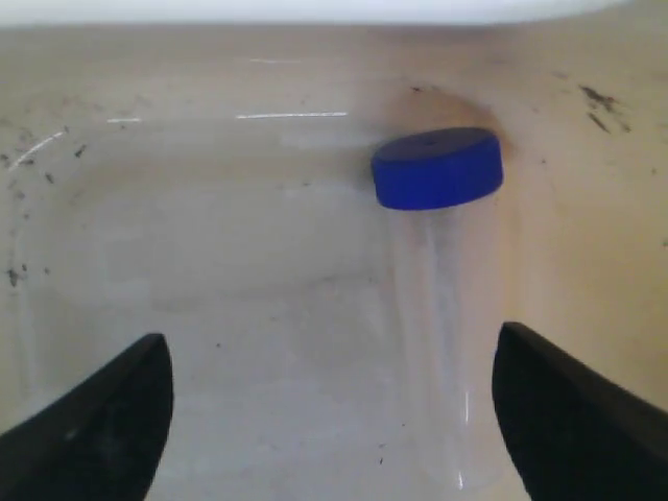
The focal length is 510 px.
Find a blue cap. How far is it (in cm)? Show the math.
Pixel: (438, 168)
Edges: (374, 179), (501, 158)
Span in the image = sqrt((501 - 374)**2 + (179 - 158)**2) = 129 px
True span ~ 3.2 cm
Distance = focal length * true span / span in the image = 510 * 3.2 / 129 = 12.7 cm
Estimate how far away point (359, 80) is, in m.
0.133
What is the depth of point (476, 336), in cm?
16.1
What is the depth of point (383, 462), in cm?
17.0
